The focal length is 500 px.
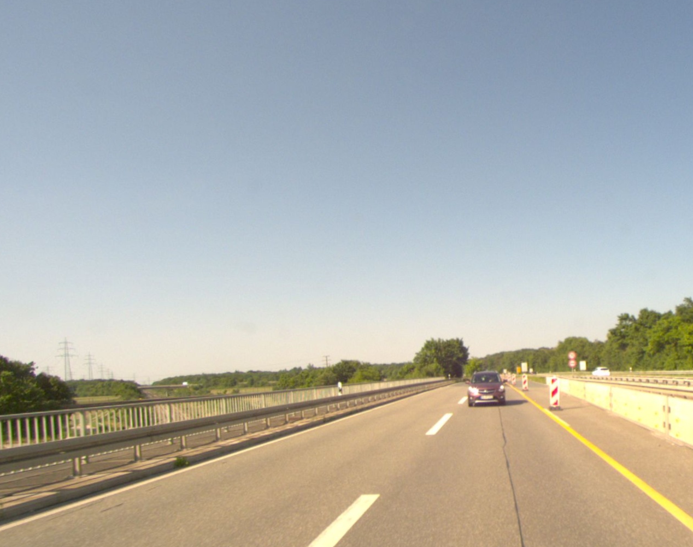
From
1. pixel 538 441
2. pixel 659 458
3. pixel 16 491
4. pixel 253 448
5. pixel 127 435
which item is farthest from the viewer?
pixel 253 448

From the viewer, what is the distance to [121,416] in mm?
11270

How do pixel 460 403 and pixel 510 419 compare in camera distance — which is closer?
pixel 510 419

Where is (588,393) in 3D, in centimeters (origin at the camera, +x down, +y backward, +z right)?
(482, -1865, 996)

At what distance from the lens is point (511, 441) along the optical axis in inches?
401

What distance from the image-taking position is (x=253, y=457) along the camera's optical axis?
1092cm

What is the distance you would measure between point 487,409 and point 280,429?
27.7 ft

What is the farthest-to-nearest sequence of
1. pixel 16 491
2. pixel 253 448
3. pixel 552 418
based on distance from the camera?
pixel 552 418
pixel 253 448
pixel 16 491

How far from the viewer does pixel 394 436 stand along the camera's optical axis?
12.7 meters

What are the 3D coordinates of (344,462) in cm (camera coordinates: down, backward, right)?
(357, -942, -6)

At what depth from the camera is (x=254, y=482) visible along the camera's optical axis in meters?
8.15

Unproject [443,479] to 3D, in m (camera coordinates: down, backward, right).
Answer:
(3.09, -7.08, 1.41)

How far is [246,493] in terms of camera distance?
7475 mm

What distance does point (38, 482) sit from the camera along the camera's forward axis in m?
9.36

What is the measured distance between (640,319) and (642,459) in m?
72.4

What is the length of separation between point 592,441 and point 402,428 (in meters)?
6.38

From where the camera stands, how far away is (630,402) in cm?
1127

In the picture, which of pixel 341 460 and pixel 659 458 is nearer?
pixel 659 458

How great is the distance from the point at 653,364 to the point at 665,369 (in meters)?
11.9

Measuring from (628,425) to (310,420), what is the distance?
1089 cm

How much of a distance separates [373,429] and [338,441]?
2302 mm

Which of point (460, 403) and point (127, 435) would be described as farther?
point (460, 403)

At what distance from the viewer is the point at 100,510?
7.26 metres
